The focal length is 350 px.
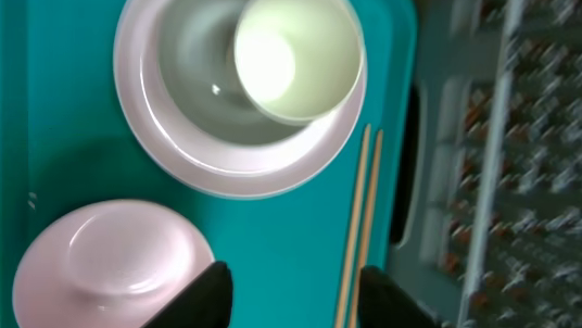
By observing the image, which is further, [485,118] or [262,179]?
[262,179]

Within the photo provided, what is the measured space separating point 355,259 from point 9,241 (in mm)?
274

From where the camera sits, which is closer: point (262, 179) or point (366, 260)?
point (262, 179)

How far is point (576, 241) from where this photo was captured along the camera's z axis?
0.384 m

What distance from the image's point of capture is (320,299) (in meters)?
0.339

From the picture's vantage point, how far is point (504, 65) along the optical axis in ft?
0.763

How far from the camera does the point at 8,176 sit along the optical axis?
0.763ft

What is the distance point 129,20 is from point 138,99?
5.3 cm

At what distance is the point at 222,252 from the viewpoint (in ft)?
0.982

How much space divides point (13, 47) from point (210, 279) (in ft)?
0.772

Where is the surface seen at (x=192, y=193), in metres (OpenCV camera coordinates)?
(-0.078, 0.024, 0.282)

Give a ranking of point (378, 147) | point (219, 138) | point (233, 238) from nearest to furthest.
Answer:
point (219, 138) < point (233, 238) < point (378, 147)

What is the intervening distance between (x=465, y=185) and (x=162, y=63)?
24.1 cm

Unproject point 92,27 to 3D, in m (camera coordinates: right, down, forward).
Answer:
(-0.136, -0.094, 0.241)

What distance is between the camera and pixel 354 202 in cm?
32.9

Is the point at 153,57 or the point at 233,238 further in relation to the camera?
the point at 233,238

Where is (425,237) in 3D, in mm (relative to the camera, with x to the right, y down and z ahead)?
(115, 63, 302)

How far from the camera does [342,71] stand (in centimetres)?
20.8

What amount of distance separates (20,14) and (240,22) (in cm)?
15.5

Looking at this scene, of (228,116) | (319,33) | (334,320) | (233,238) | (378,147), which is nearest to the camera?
(319,33)

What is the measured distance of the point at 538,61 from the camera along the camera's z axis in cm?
26.2

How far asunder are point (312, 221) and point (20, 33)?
0.255 metres

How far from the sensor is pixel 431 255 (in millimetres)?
296
